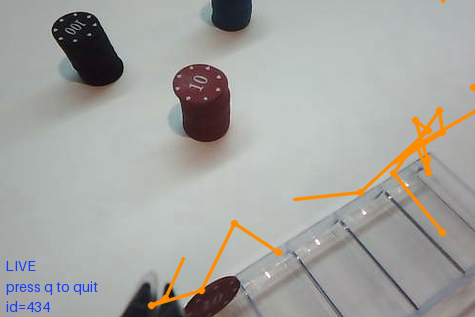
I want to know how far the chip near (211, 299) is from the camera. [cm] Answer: 25.2 cm
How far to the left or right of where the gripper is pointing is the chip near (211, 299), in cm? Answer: 1.6 cm right
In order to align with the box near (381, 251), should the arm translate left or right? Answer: right
